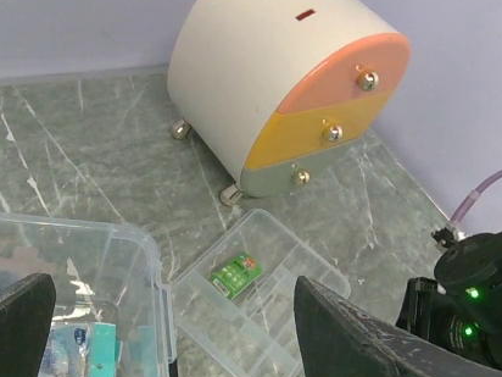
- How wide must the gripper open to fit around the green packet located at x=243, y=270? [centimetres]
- Maybe 3.4 centimeters.
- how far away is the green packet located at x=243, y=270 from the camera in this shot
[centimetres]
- Close to 53.8 centimeters.
